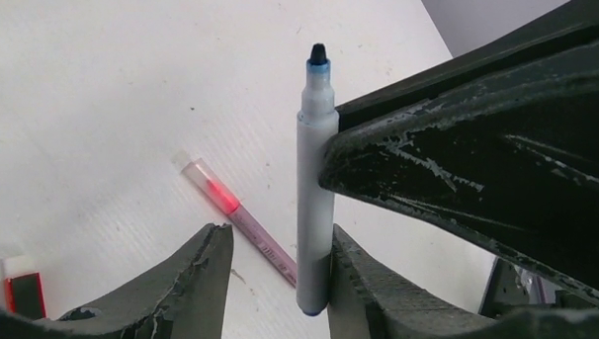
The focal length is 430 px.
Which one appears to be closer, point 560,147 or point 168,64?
point 560,147

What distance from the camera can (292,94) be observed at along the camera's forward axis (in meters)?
0.360

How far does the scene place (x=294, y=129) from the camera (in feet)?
1.147

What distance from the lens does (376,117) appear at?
0.099 metres

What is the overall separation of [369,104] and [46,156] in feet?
0.615

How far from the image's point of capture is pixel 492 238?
102mm

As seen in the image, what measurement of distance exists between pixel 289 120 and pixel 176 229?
0.139m

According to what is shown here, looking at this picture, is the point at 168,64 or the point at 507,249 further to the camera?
the point at 168,64

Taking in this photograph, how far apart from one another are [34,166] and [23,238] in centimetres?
3.7

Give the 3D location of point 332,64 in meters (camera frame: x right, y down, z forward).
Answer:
(0.031, -0.099, 0.412)

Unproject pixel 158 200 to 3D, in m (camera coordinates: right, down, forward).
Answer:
(-0.084, 0.018, 0.251)

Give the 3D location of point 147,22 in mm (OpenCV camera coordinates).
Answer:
(-101, -98, 282)

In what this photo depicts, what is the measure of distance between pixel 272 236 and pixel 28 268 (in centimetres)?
15.4

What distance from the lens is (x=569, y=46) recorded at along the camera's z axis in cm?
9.2

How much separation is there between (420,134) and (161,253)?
0.633 feet

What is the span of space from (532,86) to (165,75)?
24.1 cm

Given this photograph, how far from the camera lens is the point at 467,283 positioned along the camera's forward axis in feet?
1.530

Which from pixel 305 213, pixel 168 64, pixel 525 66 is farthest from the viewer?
pixel 168 64

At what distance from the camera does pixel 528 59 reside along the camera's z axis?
0.308 ft

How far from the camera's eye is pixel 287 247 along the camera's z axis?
30.8 centimetres

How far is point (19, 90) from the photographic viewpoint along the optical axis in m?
0.215

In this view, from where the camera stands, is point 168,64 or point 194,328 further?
point 168,64

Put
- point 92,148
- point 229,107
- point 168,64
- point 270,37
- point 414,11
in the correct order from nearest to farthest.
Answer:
point 92,148 → point 168,64 → point 229,107 → point 270,37 → point 414,11
